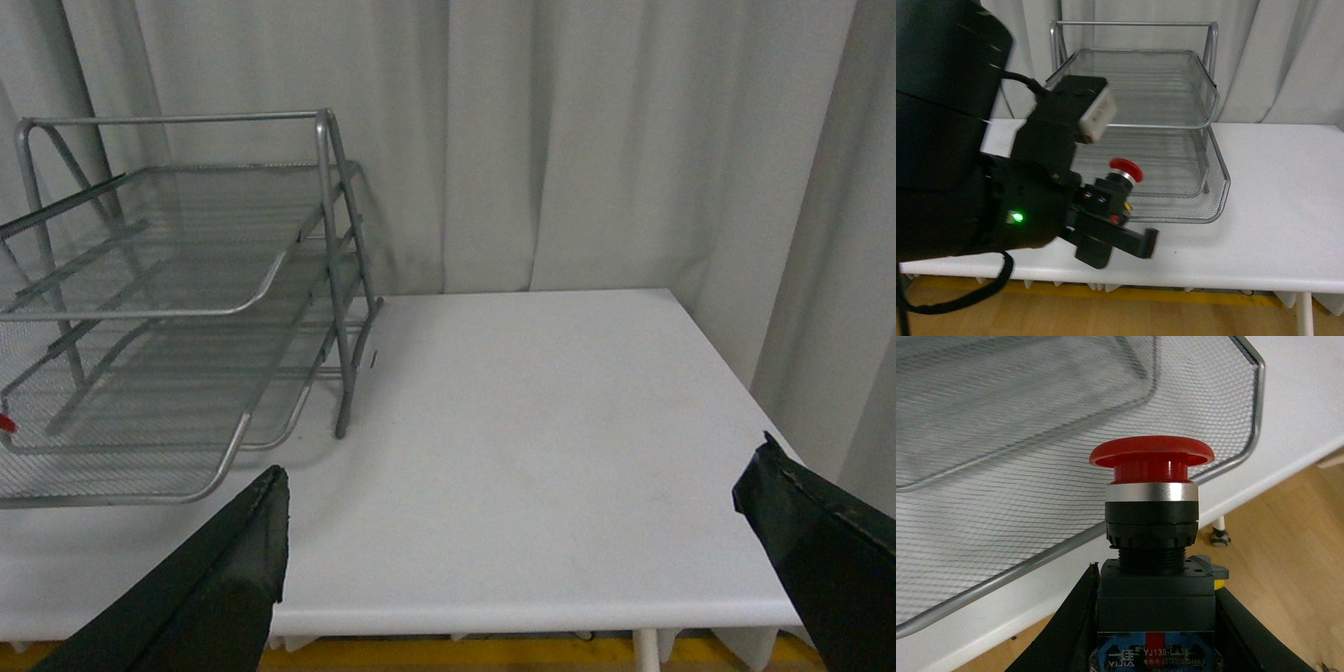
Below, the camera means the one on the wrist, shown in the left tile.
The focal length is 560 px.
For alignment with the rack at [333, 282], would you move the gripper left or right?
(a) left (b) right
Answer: a
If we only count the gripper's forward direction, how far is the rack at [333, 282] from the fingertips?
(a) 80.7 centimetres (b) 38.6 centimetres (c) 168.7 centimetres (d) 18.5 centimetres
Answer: b
